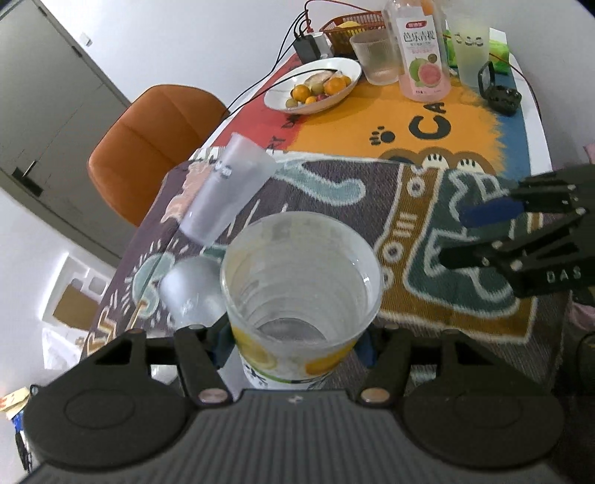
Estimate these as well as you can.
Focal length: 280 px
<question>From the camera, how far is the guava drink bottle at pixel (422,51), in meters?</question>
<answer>0.293</answer>
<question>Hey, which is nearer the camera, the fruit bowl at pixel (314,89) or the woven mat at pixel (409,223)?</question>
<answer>woven mat</answer>
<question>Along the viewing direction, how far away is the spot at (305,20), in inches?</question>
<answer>18.5</answer>
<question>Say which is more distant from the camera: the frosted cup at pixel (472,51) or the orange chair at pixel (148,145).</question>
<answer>orange chair</answer>
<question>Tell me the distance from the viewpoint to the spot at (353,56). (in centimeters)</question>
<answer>53.2</answer>
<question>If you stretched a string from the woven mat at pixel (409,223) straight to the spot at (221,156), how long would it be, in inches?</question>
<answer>9.8</answer>
